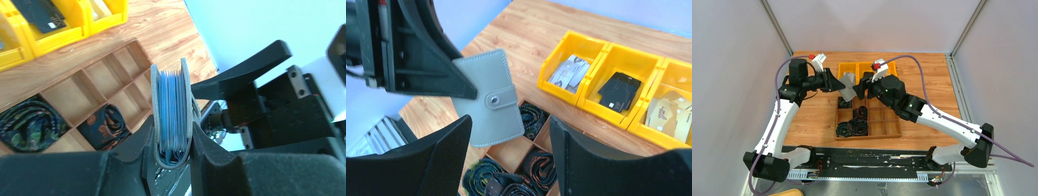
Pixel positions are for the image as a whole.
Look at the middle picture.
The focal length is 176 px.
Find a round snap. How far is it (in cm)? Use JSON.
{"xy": [495, 100], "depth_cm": 19.9}
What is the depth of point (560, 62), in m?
0.528
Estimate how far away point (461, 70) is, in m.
0.187
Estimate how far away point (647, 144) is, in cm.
38.4
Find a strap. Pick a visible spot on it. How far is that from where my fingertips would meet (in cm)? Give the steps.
Where the fingertips would meet: at (510, 120), depth ≈ 14.9 cm
Strap: at (507, 102), depth ≈ 20.2 cm
Forward = object depth - fingertip depth = 20.2 - 14.9 = 5.3 cm
Right of the fingertips ≈ -0.6 cm
Down from the fingertips ≈ -1.3 cm
Total distance = √(forward² + right² + down²) = √(5.3² + (-0.6)² + (-1.3)²) = 5.5 cm
